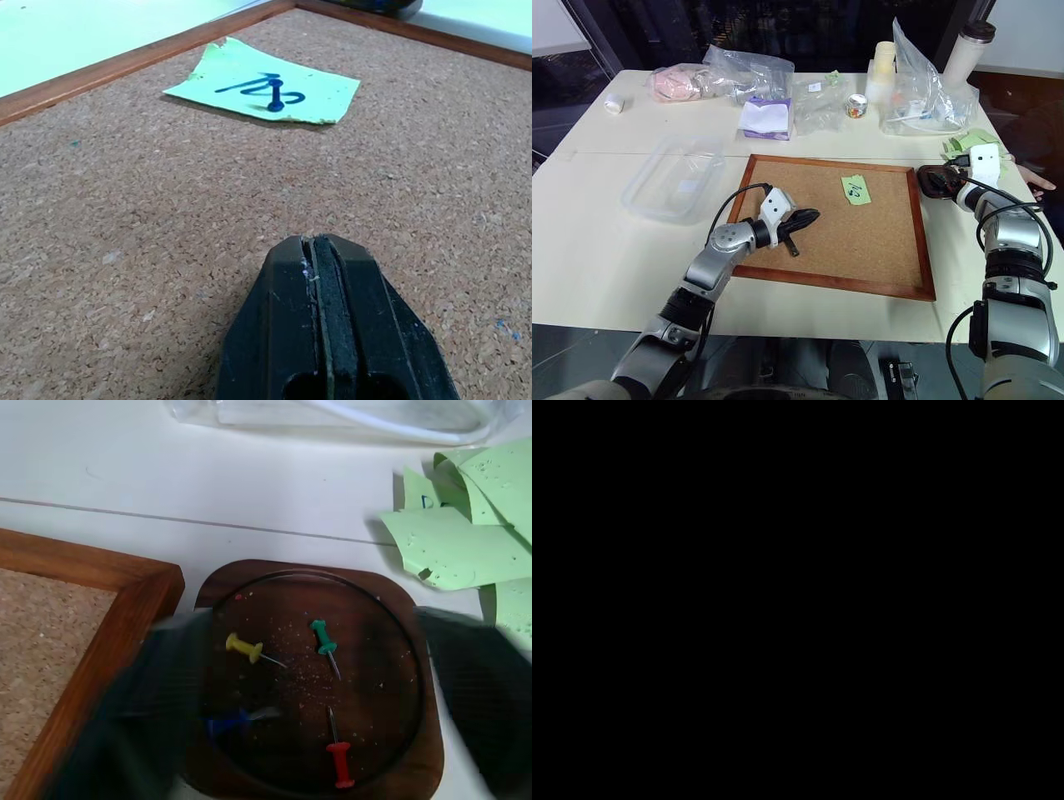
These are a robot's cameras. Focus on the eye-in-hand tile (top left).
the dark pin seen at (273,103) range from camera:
7.3 in
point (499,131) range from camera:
6.9 in
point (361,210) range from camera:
5.3 in
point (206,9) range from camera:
12.3 in
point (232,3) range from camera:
12.8 in
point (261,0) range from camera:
13.2 in
